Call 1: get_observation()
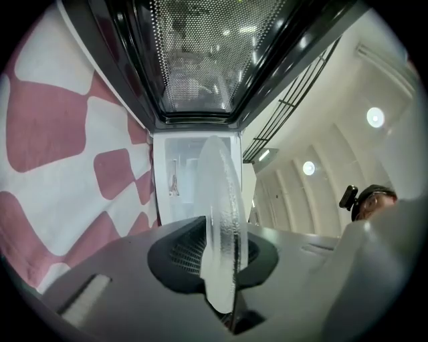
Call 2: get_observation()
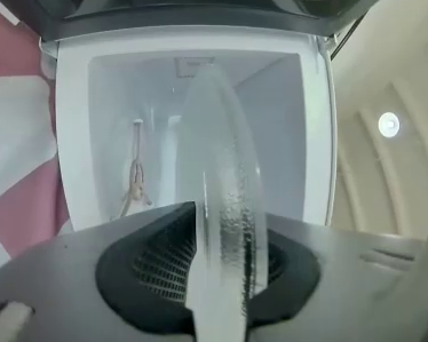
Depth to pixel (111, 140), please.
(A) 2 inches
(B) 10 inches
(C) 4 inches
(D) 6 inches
D

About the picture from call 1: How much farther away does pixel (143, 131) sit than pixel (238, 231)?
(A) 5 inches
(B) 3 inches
A

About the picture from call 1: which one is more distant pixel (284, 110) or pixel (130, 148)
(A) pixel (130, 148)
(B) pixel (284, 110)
B

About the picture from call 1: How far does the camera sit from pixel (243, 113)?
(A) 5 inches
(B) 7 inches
B

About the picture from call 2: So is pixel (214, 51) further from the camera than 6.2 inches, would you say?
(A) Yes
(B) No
B

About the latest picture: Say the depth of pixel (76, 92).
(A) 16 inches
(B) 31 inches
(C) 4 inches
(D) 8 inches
C

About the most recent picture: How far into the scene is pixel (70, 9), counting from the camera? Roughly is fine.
2 inches

